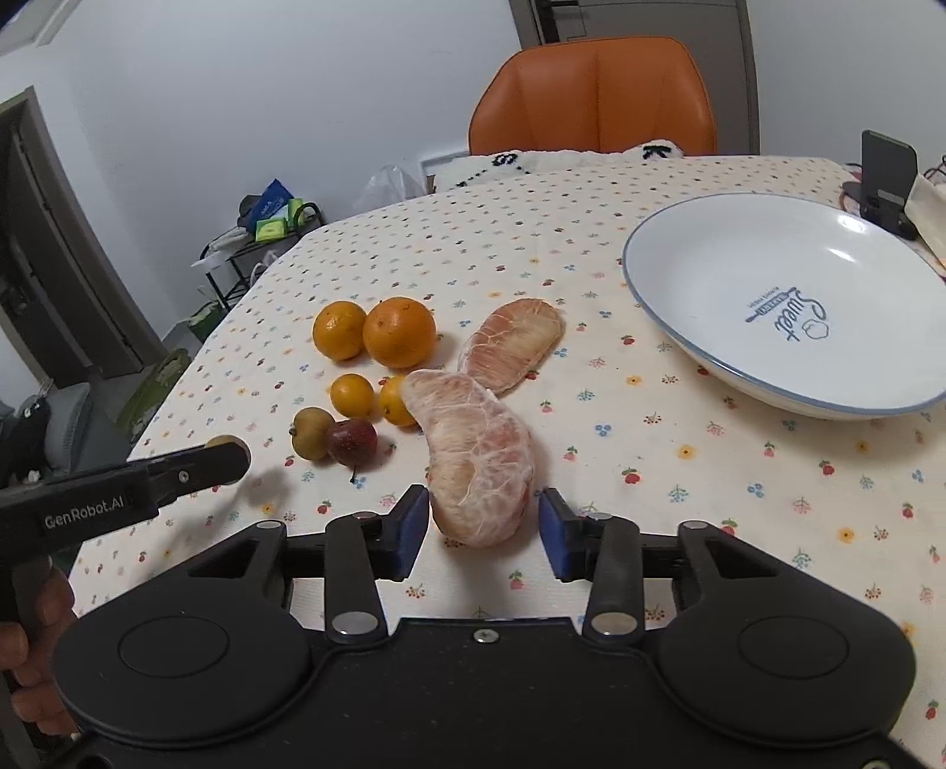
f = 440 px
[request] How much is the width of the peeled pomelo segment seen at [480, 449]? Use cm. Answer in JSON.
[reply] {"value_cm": 3.5}
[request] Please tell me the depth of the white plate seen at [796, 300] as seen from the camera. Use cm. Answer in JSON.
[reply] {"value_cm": 21.2}
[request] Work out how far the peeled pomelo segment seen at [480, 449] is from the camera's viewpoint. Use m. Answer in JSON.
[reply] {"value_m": 0.144}
